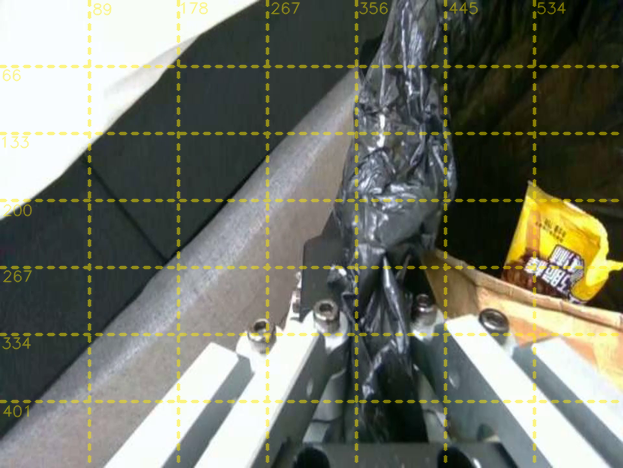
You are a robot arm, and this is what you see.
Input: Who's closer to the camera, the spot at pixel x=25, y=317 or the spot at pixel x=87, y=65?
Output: The spot at pixel x=87, y=65
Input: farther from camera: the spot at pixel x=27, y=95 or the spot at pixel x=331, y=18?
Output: The spot at pixel x=331, y=18
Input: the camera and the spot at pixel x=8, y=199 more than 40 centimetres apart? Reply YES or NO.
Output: NO
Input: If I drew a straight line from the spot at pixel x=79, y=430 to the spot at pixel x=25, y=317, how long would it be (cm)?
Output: 11.9 centimetres
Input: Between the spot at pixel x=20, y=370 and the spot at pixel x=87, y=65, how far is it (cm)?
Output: 20.6 centimetres
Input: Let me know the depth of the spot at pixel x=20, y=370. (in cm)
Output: 25.8 centimetres
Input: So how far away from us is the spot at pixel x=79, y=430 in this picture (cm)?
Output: 31.0 centimetres
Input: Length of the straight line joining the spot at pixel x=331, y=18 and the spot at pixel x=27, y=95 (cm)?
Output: 27.7 centimetres
